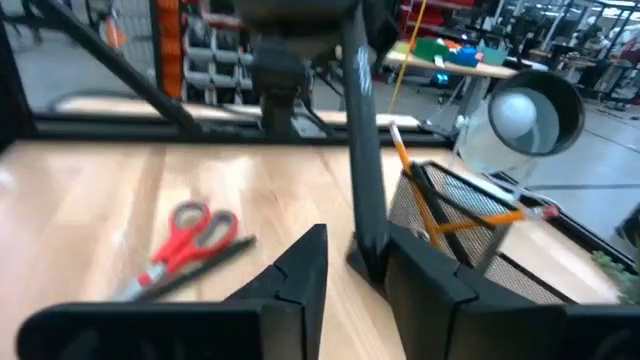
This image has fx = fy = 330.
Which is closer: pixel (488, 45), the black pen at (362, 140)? The black pen at (362, 140)
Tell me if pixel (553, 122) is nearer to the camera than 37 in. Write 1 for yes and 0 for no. 1
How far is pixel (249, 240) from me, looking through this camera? About 13.2 in
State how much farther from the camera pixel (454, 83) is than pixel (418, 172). About 143.3 in
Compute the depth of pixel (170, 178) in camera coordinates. About 16.2 in
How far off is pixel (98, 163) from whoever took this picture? About 16.3 in
